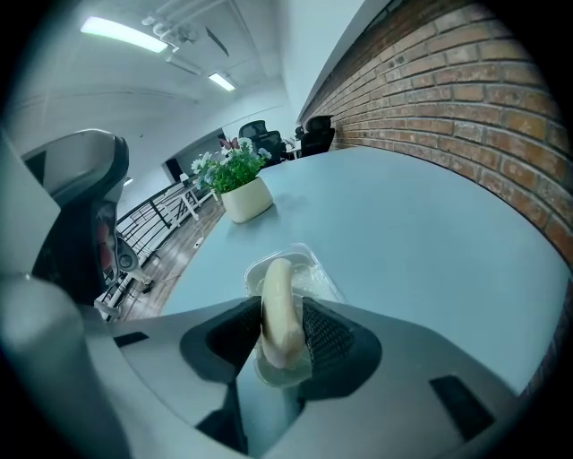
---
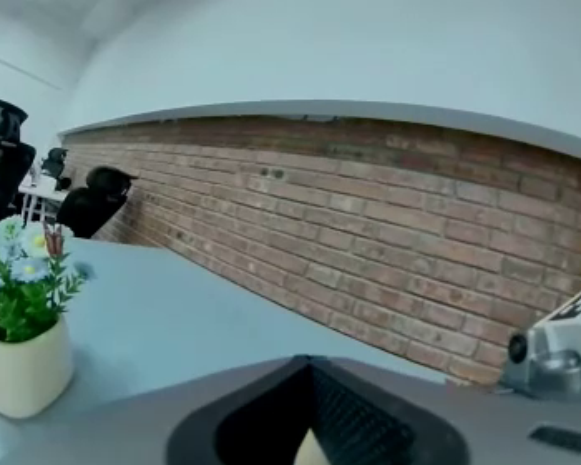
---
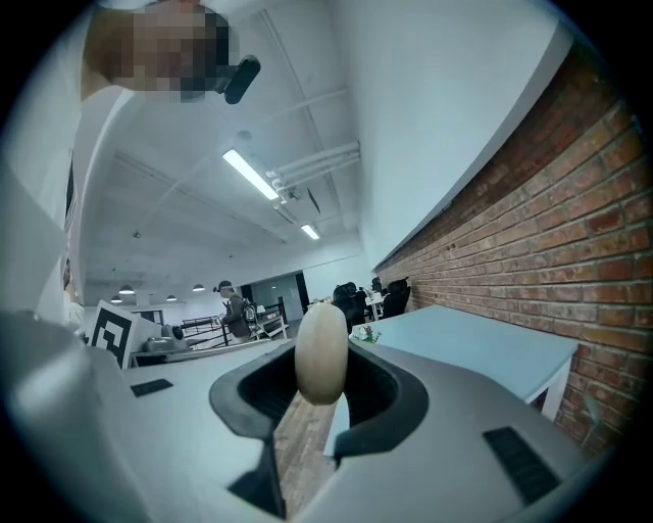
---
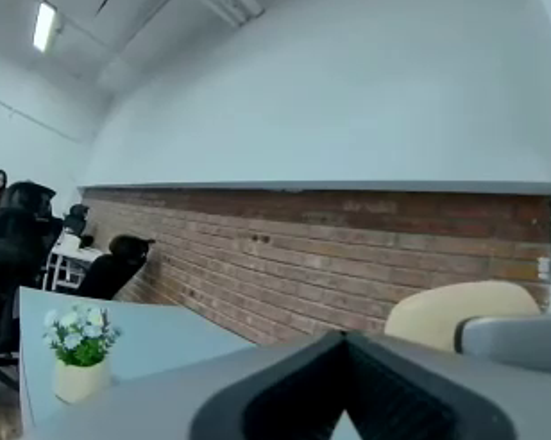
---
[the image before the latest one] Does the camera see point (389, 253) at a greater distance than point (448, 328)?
yes
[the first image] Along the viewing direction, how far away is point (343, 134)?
1.116 metres
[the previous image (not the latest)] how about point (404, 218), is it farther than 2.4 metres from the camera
no
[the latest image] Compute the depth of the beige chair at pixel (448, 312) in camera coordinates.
0.129 metres
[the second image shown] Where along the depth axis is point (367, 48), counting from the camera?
0.656 metres
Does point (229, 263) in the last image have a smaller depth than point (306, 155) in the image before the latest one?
yes
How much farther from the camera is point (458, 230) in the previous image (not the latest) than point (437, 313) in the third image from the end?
0.137 metres
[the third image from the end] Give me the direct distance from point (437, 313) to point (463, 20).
0.879 metres
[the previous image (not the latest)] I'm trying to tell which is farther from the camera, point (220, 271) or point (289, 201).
point (220, 271)
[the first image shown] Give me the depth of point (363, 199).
0.267 metres
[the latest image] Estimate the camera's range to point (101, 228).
3.031 metres
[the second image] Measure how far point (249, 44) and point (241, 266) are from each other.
0.943 metres
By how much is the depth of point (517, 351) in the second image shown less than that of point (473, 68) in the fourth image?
0.535 metres
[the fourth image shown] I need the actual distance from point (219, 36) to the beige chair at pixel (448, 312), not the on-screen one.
2.599 metres
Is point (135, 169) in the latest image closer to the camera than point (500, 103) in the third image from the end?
no
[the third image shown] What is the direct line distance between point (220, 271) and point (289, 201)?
4.586 metres
